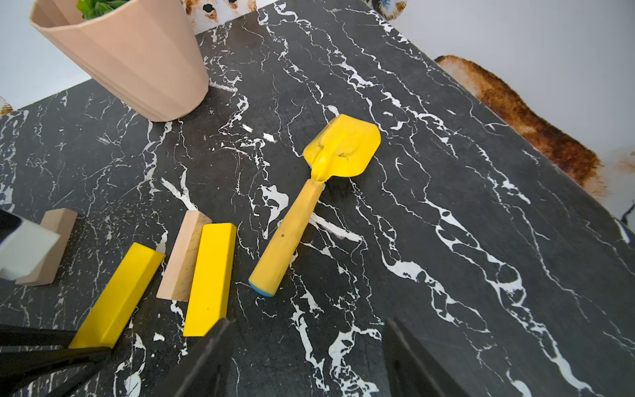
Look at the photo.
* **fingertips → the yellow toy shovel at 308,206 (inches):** 4.5
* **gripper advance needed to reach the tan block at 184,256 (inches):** 3.7
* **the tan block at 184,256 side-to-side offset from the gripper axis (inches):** 4.4 left
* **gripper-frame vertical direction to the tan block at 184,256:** down
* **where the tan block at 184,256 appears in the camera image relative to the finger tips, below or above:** above
